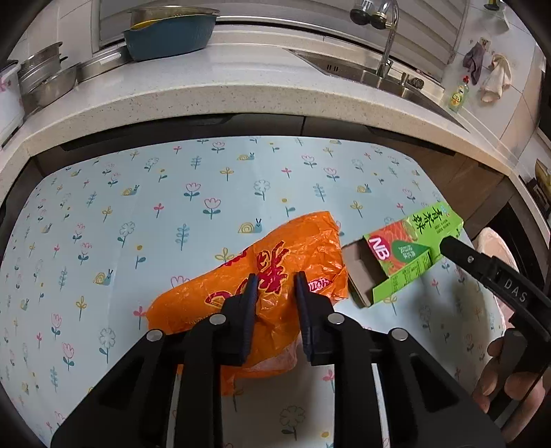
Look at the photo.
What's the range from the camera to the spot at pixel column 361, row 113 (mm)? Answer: 268
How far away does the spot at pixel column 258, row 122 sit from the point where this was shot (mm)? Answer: 264
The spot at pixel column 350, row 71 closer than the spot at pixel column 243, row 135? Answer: No.
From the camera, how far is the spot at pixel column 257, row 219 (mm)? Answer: 181
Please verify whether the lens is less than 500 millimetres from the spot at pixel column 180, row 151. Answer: Yes.
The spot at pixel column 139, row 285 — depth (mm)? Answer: 131
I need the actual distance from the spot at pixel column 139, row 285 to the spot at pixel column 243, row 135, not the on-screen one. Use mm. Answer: 227
